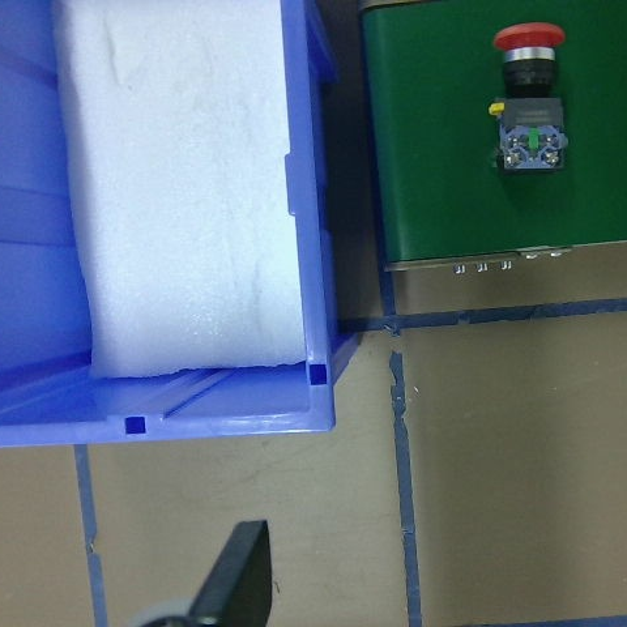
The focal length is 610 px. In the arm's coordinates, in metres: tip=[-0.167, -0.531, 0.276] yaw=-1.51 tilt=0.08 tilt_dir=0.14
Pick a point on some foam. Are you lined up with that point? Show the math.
Foam: pixel (174, 88)
Spot straight below the gripper: (426, 380)
Error right in the picture ≈ -0.162 m
Error up in the picture ≈ 0.203 m
Picture right, in the arm's axes = (cos(yaw), sin(yaw)) = (cos(-1.51), sin(-1.51)) = (0.061, -0.998)
Picture up, in the arm's axes = (-sin(yaw), cos(yaw)) = (0.998, 0.061)
Move = error right × picture right + error up × picture up = -0.162 × (0.061, -0.998) + 0.203 × (0.998, 0.061) = (0.193, 0.174) m
New position = tip + move = (-0.167, -0.531) + (0.193, 0.174) = (0.026, -0.357) m
Distance to move = √(0.193² + 0.174²) = 0.260 m
Lined up (within 0.02 m)? 0.260 ≥ 0.02, so no
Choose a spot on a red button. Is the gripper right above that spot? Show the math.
Red button: pixel (534, 33)
Spot straight below the gripper: (426, 380)
Error right in the picture ≈ 0.063 m
Error up in the picture ≈ 0.207 m
Picture right, in the arm's axes = (cos(yaw), sin(yaw)) = (cos(-1.51), sin(-1.51)) = (0.061, -0.998)
Picture up, in the arm's axes = (-sin(yaw), cos(yaw)) = (0.998, 0.061)
Move = error right × picture right + error up × picture up = 0.063 × (0.061, -0.998) + 0.207 × (0.998, 0.061) = (0.210, -0.050) m
New position = tip + move = (-0.167, -0.531) + (0.210, -0.050) = (0.043, -0.581) m
Distance to move = √(0.210² + (-0.050)²) = 0.216 m
Lined up (within 0.02 m)? 0.216 ≥ 0.02, so no
